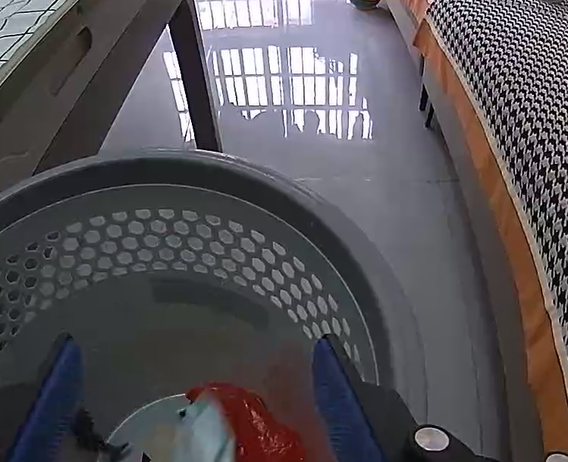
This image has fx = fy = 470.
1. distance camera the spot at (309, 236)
222 millimetres from the camera.
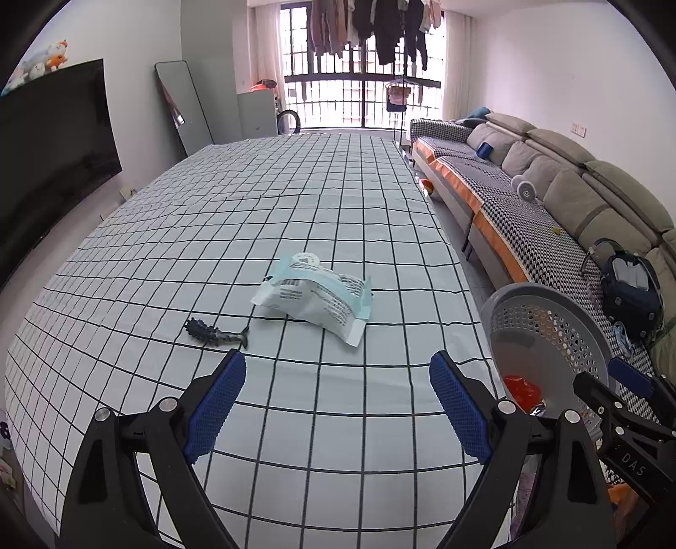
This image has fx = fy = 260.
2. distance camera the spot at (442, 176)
1696 millimetres from the camera.
